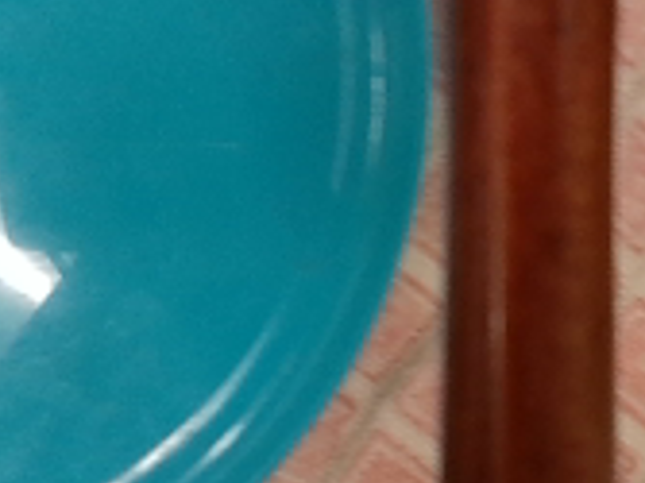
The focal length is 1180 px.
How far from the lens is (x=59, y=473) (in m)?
0.194

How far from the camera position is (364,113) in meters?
0.185

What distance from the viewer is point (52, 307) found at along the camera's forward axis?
19.2 centimetres

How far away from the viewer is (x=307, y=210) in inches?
7.39

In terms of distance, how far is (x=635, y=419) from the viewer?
0.189 m

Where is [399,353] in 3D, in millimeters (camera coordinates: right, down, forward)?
(13, 18, 194)

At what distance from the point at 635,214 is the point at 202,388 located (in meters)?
0.076

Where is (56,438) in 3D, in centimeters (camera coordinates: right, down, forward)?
(-4.2, 3.2, 19.4)

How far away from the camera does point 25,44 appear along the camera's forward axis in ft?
0.614

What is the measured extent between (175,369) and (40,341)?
0.022 metres

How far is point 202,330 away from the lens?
0.191 meters

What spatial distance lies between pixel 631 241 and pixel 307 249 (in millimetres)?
53

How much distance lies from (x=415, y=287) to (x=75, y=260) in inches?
2.13

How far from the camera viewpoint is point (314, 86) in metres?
0.186

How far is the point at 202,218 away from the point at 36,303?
0.097 feet

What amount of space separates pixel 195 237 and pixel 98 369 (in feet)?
0.086

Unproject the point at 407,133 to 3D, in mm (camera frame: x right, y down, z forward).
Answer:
(13, -17, 182)

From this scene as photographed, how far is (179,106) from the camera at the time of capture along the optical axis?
187 millimetres
